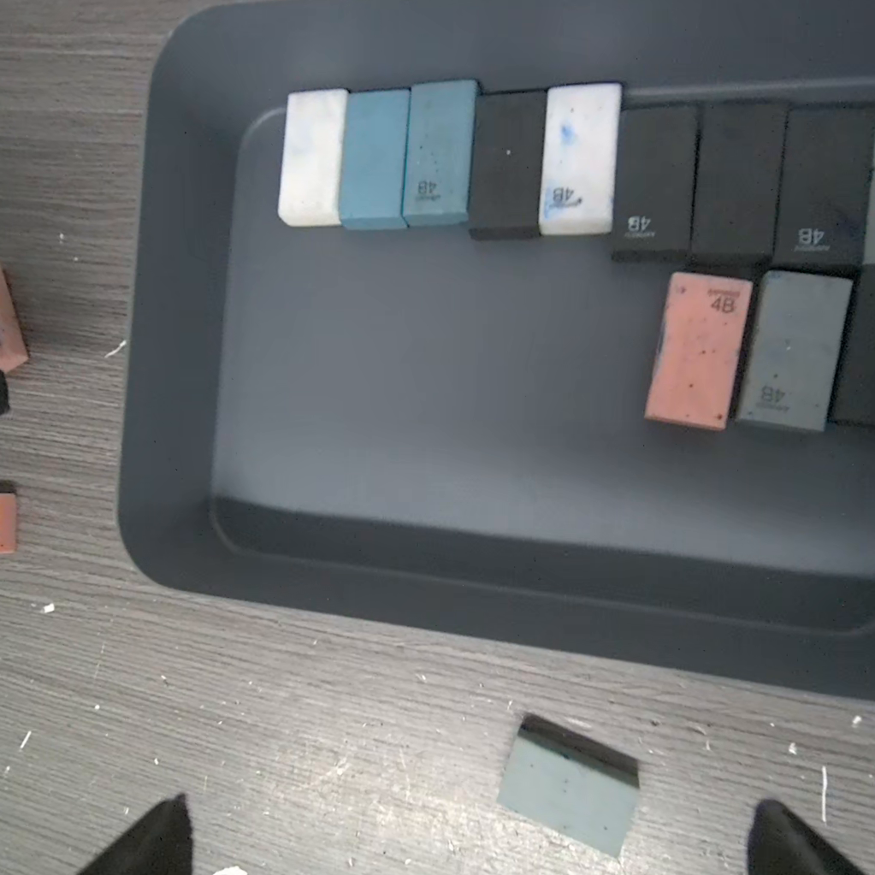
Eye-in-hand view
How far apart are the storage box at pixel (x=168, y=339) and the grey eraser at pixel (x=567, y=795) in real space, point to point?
It's about 209 mm.
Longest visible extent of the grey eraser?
Roughly 46 mm at its longest.
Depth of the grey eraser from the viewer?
About 199 mm from the camera.
